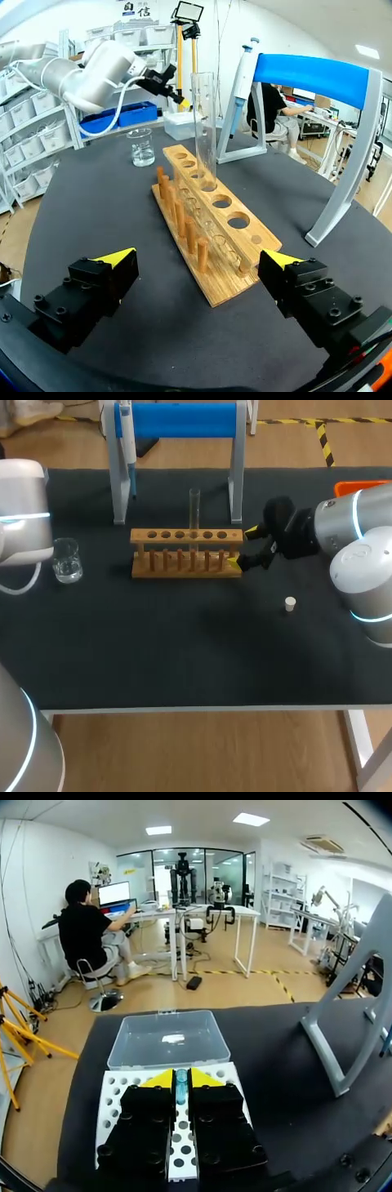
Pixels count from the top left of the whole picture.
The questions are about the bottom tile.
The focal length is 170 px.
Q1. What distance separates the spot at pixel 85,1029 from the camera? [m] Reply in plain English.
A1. The distance between the lens and the spot at pixel 85,1029 is 1.26 m.

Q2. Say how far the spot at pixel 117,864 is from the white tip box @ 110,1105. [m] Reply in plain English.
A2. The distance from the spot at pixel 117,864 to the white tip box @ 110,1105 is 6.05 m.

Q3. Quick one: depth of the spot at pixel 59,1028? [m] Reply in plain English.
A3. The spot at pixel 59,1028 lies at roughly 1.24 m from the camera.

